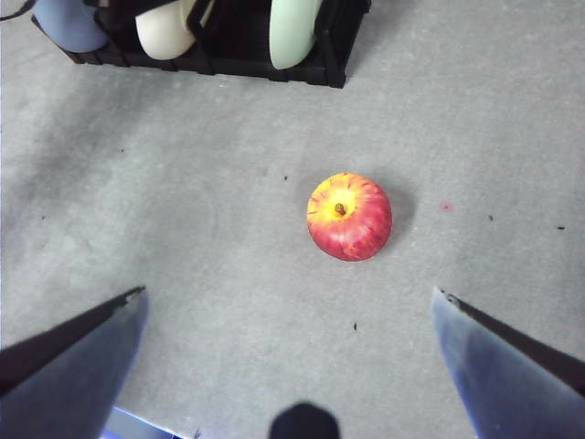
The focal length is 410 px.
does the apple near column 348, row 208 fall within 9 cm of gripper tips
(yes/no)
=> no
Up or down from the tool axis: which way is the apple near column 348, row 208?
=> down
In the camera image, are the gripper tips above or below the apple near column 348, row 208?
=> below
